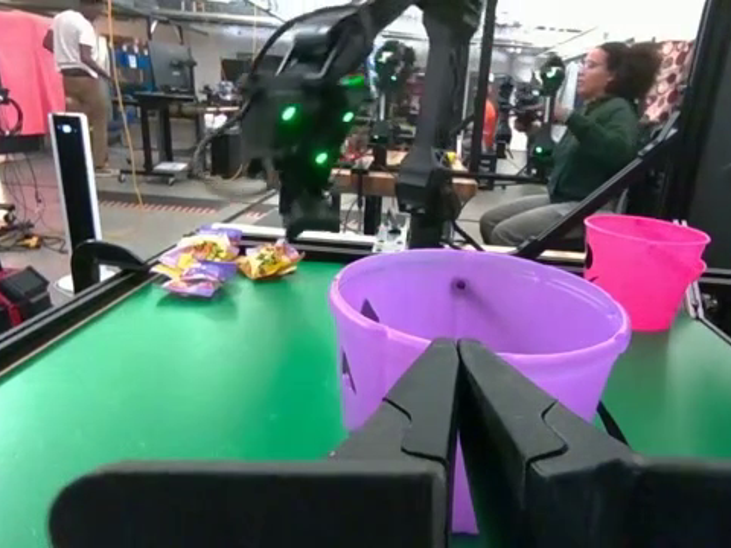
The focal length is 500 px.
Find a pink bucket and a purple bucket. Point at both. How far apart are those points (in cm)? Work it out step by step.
Pink bucket: at (644, 264), depth: about 55.4 cm
Purple bucket: at (498, 299), depth: about 38.0 cm
Gap in the image plane: about 19.7 cm
Depth gap = 55.4 - 38.0 = 17.4 cm
Total distance = sqrt(gap in the image plane^2 + depth gap^2) = sqrt(19.7^2 + 17.4^2) = 26.3 cm
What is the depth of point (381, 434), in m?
0.065
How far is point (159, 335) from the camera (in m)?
0.506
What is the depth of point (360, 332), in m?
0.252
